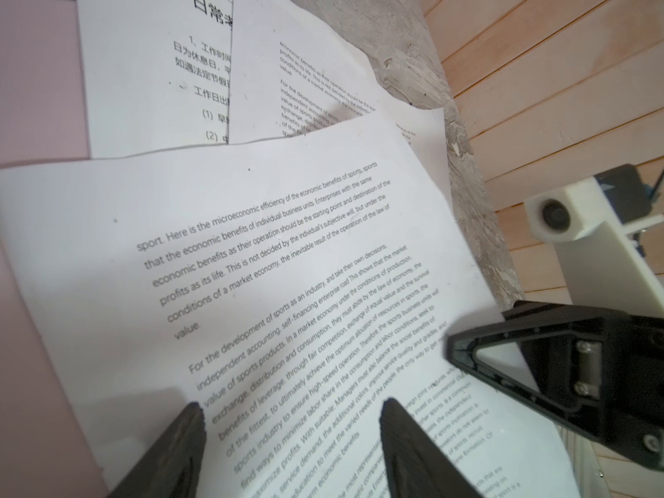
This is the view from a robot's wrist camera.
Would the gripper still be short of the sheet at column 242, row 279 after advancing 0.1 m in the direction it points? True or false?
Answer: False
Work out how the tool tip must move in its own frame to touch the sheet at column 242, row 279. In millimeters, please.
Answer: 20 to the left, 26 up, 42 forward
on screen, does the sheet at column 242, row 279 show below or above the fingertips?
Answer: Above
